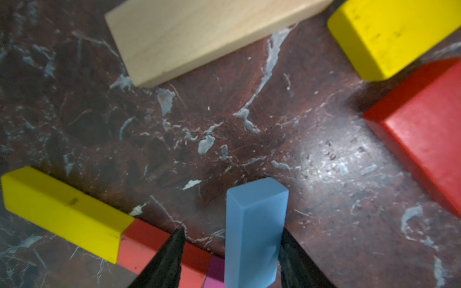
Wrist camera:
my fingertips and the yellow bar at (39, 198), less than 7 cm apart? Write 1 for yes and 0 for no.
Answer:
0
